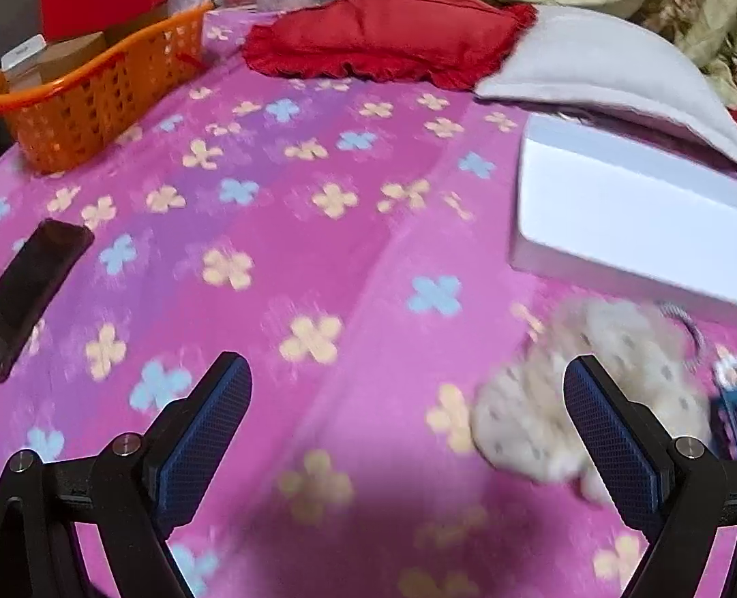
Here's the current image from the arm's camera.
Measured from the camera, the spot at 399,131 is 415 mm away.
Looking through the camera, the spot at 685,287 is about 249 mm away.
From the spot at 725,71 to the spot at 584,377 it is 1218 mm.
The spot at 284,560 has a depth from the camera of 180 mm.
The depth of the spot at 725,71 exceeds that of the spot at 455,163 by 303 mm.
